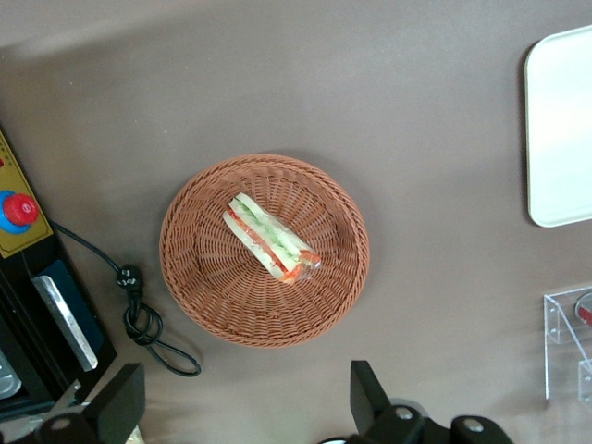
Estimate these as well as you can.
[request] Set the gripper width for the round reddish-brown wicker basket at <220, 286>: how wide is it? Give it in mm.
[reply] 288 millimeters
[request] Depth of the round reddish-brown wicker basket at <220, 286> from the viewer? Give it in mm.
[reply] 559 millimeters
